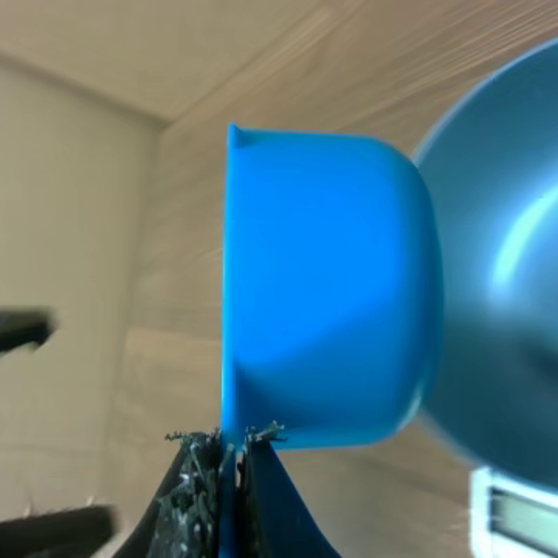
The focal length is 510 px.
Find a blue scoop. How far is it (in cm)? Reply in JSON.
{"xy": [332, 258], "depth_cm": 9.4}
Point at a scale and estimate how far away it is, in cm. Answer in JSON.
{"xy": [532, 524], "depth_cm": 24.3}
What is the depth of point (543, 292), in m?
0.238
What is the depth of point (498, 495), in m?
0.259
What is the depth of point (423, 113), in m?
0.379
